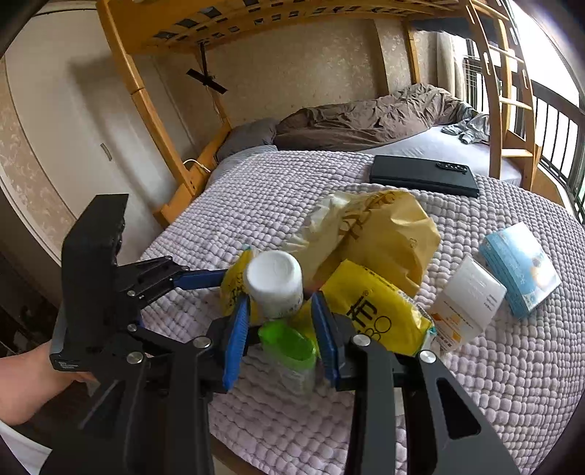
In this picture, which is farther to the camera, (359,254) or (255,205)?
(255,205)

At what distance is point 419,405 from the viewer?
0.05 metres

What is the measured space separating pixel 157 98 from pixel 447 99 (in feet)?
8.44

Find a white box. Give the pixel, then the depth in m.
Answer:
(467, 303), 0.090 m

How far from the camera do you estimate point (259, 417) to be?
132mm

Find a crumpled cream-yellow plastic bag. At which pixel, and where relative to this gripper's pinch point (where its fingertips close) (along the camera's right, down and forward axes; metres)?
[380,234], offset (0.059, -0.044, 0.001)

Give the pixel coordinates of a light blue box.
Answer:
(519, 263)

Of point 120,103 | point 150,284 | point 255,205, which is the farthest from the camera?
point 120,103

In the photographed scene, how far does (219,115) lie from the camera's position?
1888mm

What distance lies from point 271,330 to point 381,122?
1.66 m

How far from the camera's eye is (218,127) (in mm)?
2048

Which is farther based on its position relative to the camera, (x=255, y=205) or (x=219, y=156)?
(x=219, y=156)

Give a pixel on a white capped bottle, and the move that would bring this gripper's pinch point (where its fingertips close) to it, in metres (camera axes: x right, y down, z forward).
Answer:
[274,283], offset (-0.005, -0.019, -0.022)

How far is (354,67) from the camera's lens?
65.72 inches

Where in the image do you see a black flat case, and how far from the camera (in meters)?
(424, 175), 0.242 meters

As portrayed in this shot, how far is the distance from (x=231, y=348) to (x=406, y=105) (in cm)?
203.1

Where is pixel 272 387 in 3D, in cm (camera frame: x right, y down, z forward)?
(-0.7, 10.6, 14.7)

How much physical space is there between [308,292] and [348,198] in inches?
3.75

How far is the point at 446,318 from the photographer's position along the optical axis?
106mm

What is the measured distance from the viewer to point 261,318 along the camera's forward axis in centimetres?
13.5

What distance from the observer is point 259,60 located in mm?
1608

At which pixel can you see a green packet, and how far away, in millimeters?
(288, 346), 113 millimeters

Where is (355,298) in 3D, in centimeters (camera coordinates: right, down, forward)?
(4.0, 2.8, 11.7)
